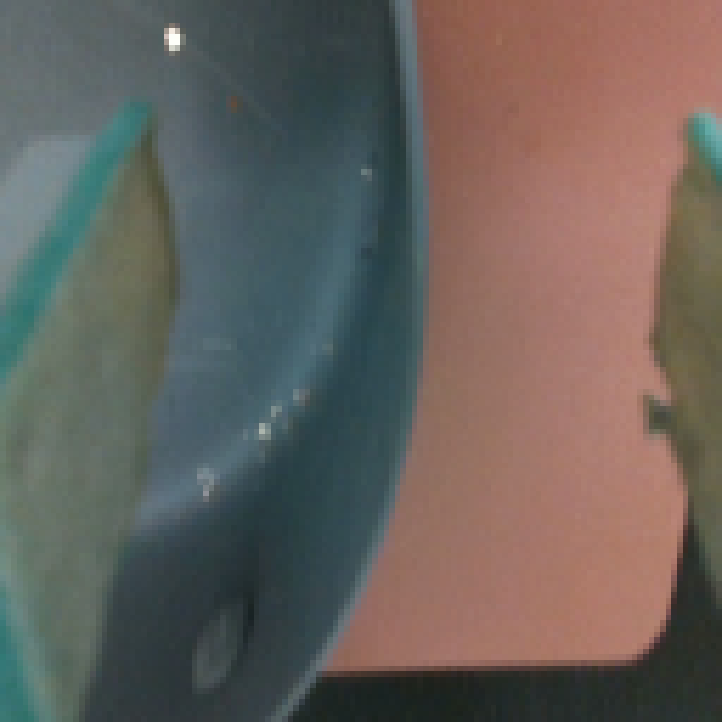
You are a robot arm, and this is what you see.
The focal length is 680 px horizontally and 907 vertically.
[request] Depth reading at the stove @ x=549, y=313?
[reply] 0.12 metres
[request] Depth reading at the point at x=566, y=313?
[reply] 0.12 metres
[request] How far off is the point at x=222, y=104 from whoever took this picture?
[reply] 0.12 metres
